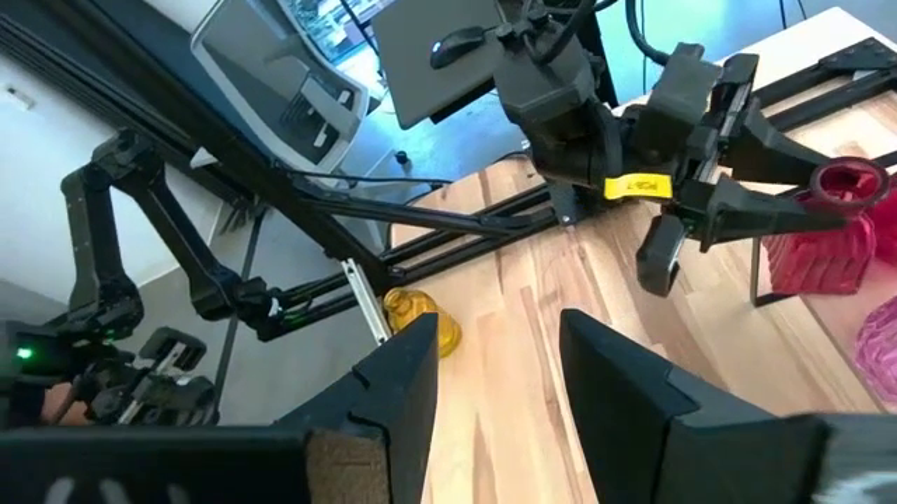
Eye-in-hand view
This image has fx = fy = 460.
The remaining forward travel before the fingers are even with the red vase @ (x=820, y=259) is 20cm.
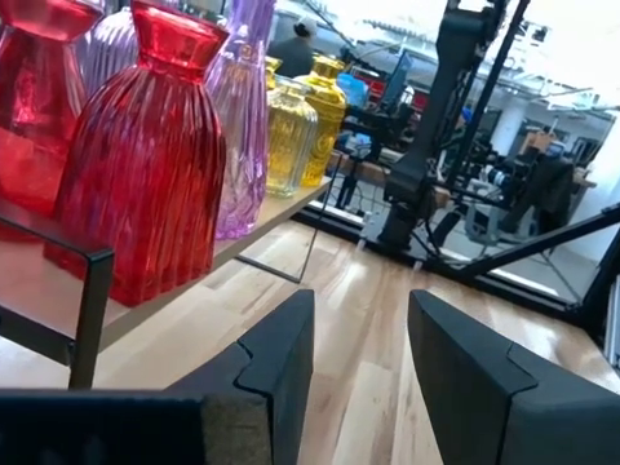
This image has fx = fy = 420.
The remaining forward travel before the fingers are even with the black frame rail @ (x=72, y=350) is 2cm.
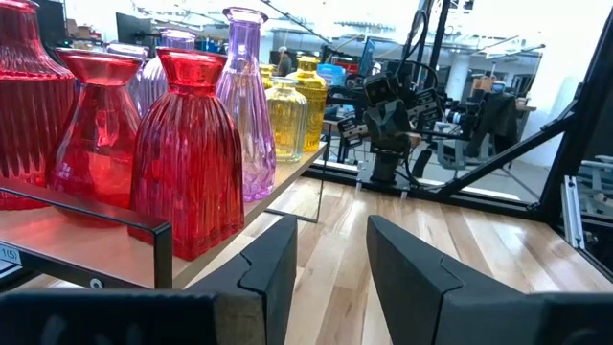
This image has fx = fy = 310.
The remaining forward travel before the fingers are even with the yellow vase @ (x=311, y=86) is 32cm.
